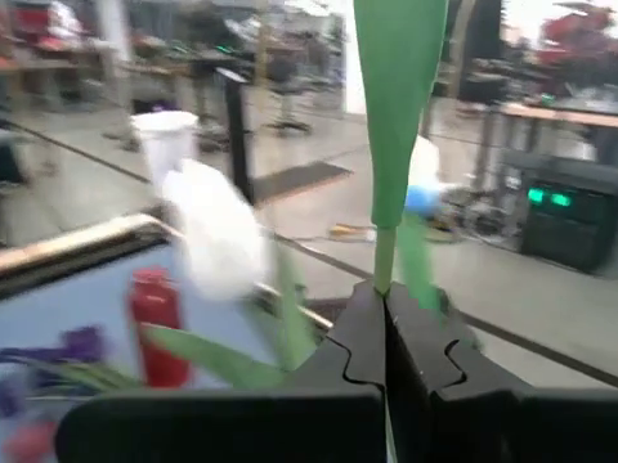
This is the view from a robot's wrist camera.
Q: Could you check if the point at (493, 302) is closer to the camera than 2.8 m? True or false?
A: True.
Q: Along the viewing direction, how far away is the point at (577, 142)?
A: 2.57 m, roughly.
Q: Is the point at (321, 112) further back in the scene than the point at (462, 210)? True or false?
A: True.
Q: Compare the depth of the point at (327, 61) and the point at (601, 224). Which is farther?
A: That's the point at (327, 61).
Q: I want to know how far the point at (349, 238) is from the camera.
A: Roughly 2.95 m from the viewpoint.
